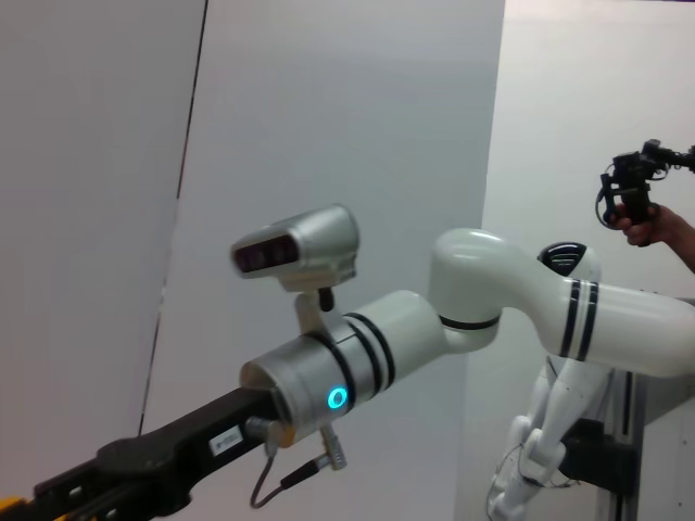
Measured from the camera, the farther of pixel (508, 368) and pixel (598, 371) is pixel (508, 368).
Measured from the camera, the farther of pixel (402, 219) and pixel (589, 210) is pixel (589, 210).
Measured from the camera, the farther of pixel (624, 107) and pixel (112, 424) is pixel (624, 107).
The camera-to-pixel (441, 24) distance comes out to 0.85 m.
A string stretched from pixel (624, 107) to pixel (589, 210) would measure 0.43 m.
